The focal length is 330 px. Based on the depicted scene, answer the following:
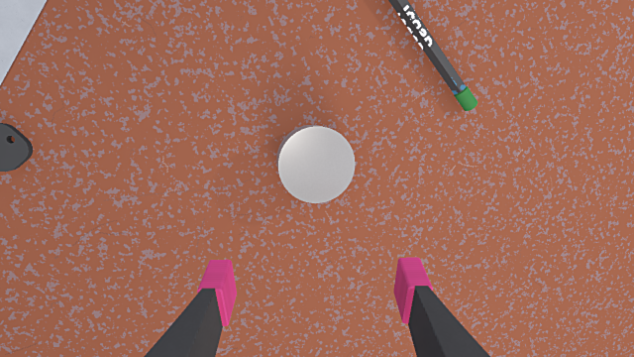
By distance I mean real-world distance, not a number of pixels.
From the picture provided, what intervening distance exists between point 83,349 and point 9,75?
6.48 inches

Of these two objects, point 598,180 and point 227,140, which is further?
point 598,180

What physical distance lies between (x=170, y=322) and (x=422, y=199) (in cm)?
18.3

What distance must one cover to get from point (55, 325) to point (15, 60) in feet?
0.50

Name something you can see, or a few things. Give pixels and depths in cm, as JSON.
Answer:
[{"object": "cylinder", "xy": [315, 164], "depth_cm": 18.2}, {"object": "pencil", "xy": [435, 54], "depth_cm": 19.3}]

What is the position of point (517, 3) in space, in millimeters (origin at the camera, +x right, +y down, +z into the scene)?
(125, -109, 204)

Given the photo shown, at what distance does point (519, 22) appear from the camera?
0.678 feet

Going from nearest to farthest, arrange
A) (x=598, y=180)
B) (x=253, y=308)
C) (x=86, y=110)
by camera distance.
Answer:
(x=86, y=110)
(x=253, y=308)
(x=598, y=180)

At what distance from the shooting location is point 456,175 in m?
0.22

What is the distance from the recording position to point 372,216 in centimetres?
21.7

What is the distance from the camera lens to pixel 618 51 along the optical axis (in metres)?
0.22

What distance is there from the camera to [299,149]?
7.03 inches

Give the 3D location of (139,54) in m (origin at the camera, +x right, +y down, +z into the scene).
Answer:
(-0.096, -0.067, 0.176)

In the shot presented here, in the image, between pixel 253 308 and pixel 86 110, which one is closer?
pixel 86 110

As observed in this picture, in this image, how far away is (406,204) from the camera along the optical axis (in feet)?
0.72

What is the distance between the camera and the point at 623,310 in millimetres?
270

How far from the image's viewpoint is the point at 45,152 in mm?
179
